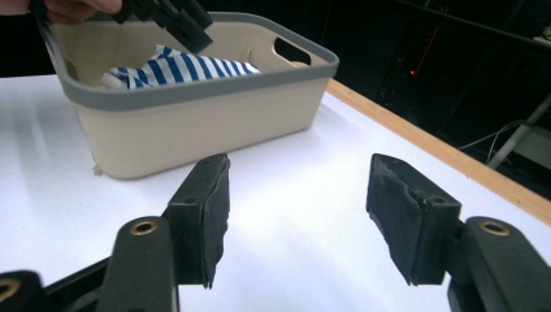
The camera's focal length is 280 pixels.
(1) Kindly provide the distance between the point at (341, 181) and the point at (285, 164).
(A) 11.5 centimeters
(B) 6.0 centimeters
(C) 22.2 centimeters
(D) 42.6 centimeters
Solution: B
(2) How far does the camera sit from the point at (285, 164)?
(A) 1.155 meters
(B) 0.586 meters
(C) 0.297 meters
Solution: C
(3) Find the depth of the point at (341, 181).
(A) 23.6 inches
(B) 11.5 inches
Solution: B
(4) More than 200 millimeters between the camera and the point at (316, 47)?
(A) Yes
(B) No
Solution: A
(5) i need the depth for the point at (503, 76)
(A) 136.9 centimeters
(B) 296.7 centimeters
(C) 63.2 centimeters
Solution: A
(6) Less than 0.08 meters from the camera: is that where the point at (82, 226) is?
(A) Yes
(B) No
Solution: B
